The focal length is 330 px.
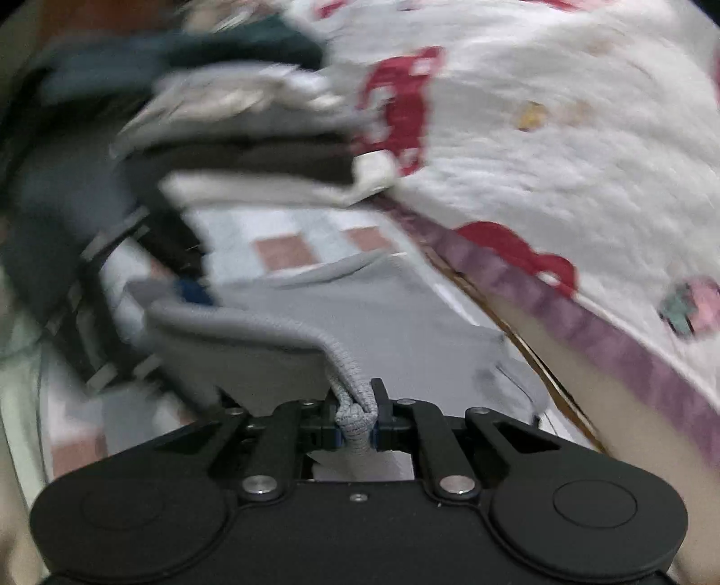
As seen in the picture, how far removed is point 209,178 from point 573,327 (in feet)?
1.642

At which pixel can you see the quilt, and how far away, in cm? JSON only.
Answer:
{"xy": [562, 134], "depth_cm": 29.1}

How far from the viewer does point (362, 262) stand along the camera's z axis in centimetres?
44.5

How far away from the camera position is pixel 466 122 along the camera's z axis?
391mm

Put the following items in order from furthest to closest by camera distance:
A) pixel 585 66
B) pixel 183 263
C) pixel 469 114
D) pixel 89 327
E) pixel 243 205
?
pixel 243 205 → pixel 469 114 → pixel 585 66 → pixel 183 263 → pixel 89 327

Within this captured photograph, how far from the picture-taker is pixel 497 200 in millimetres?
382

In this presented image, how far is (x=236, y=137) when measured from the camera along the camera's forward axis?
39.5cm

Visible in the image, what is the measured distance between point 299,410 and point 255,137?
1.420ft

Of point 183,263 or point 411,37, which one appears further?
point 411,37

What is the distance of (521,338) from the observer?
0.400 metres

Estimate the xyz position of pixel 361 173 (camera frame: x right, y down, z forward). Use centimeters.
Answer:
(0.5, -22.7, 51.7)

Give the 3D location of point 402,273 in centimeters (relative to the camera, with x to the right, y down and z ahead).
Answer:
(5.9, -5.4, 45.5)

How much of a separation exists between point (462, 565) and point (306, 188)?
19.76 inches

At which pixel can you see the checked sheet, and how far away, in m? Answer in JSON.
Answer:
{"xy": [288, 251], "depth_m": 0.435}

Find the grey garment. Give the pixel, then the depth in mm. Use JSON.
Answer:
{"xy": [383, 310], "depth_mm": 390}

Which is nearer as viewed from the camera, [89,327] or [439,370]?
[89,327]

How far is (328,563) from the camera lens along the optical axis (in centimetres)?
3.8

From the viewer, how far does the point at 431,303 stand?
422 millimetres

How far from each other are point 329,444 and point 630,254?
348 mm

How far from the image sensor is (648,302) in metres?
0.252
